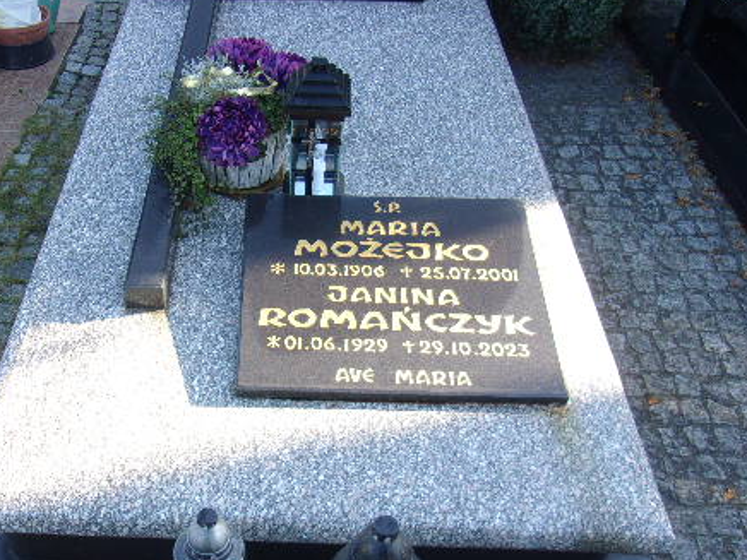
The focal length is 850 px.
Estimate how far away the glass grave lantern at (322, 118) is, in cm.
157.7
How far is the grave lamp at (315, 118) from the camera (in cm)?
157.7
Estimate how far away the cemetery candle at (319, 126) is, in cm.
157.7
